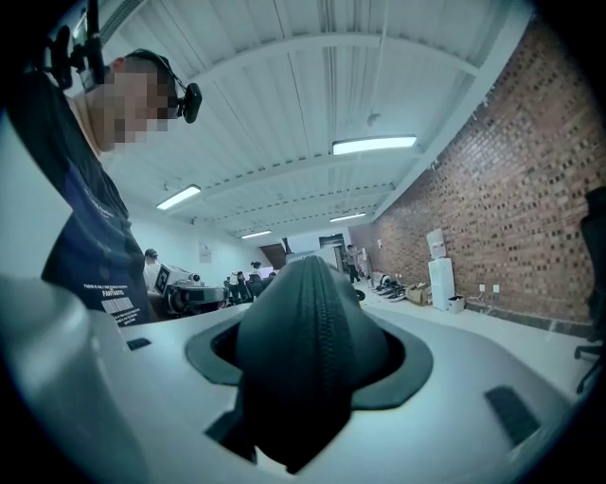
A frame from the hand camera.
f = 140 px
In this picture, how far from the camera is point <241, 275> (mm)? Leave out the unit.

3506

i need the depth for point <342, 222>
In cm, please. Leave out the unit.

549.1

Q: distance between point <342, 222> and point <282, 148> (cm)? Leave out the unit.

404.7

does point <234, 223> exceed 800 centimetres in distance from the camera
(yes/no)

No

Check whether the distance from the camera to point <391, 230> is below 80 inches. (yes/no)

No

